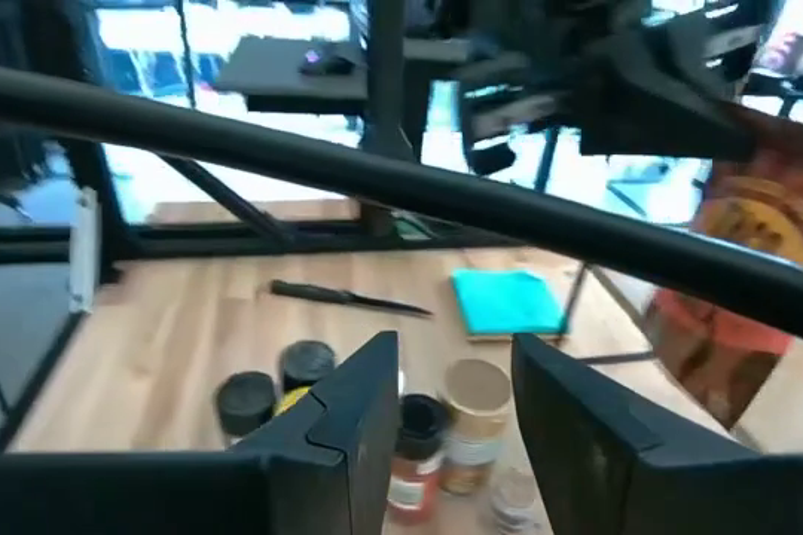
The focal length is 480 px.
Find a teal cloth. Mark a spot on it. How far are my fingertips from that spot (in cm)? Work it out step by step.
Where the fingertips would meet: pixel (458, 351), depth ≈ 10.9 cm
Teal cloth: pixel (507, 299), depth ≈ 62.1 cm
Ahead = object depth - fingertip depth = 62.1 - 10.9 = 51.2 cm
Right of the fingertips ≈ 11.3 cm
Down from the fingertips ≈ 2.0 cm
Straight-line distance = √(ahead² + right² + down²) = √(51.2² + 11.3² + 2.0²) = 52.5 cm
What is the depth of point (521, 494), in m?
0.35
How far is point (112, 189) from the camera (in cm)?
59.7
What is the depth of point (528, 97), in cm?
23.0
